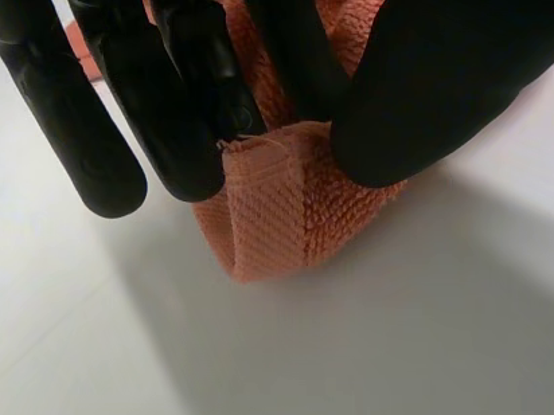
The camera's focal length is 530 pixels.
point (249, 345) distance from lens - 13.4 cm
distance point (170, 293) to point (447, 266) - 7.9 cm
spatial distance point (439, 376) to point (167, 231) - 9.7 cm
